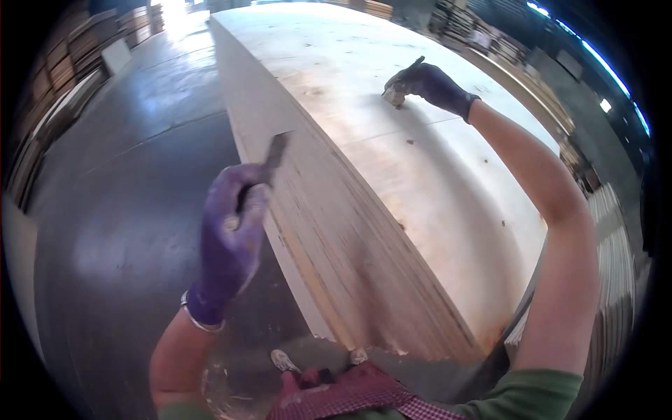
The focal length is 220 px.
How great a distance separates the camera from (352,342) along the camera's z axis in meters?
0.478

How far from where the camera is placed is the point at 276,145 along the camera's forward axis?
19.5 cm

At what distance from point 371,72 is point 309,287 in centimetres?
58.9

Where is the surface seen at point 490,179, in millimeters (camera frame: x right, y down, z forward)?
(264, -40, 278)

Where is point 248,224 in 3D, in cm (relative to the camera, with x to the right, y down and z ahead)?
(-7.2, 1.9, 18.3)

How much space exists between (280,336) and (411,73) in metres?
1.524

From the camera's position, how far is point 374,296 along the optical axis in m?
0.307

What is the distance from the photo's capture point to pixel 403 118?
326 mm

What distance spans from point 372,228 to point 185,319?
0.243 metres

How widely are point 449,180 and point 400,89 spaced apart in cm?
18.1

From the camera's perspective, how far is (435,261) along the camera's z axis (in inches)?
7.48

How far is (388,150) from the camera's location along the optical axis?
27.1 centimetres

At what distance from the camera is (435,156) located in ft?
0.930

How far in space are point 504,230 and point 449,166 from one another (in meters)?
0.125

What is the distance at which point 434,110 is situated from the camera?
0.361 meters

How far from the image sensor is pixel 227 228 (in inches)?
6.89

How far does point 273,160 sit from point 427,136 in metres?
0.246

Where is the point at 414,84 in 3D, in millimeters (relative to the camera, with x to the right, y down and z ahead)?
(140, -196, 295)
